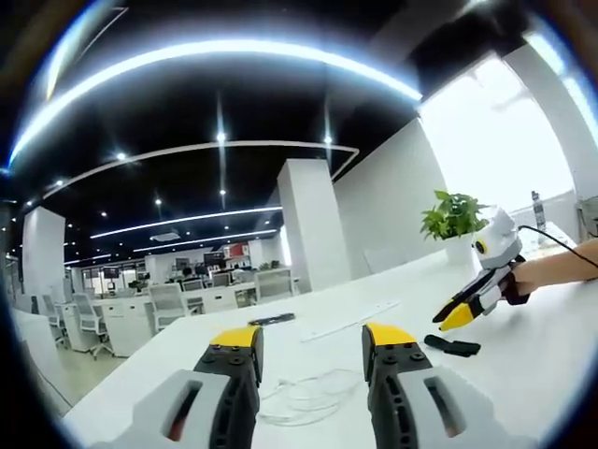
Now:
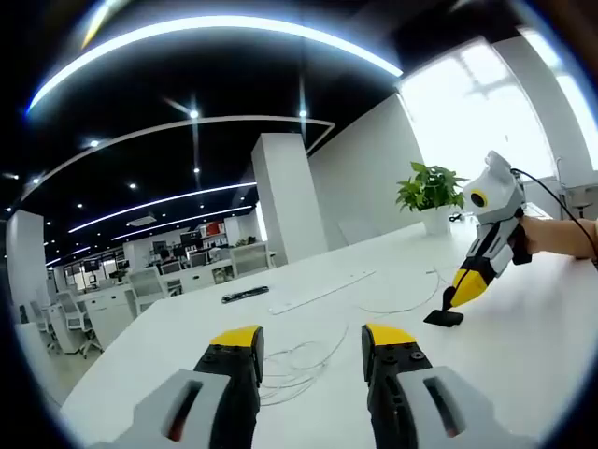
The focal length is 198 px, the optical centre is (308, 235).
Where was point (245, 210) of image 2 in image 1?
[269, 234]
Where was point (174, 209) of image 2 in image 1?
[198, 228]
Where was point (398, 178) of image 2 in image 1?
[422, 207]
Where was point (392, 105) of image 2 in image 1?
[414, 130]
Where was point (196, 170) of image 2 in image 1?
[222, 192]
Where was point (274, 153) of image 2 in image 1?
[299, 179]
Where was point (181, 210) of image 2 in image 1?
[205, 230]
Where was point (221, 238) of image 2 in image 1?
[245, 261]
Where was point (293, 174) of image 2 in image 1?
[319, 200]
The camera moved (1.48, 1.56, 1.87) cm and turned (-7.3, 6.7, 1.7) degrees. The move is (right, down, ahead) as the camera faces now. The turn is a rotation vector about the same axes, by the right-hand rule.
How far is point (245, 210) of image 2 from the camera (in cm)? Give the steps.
In image 1: (269, 234)
Lens distortion: small
Corrected for the turn = (269, 234) rotated by (7.3, -6.7, -1.7) degrees = (243, 210)
Parallax in x = 243 − 245 = -2 px, too small to triangulate
Estimated depth ≈ 480.2 cm
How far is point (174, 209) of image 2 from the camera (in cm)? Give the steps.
In image 1: (198, 228)
Lens distortion: too large to triangulate
Estimated depth ≈ 433.4 cm
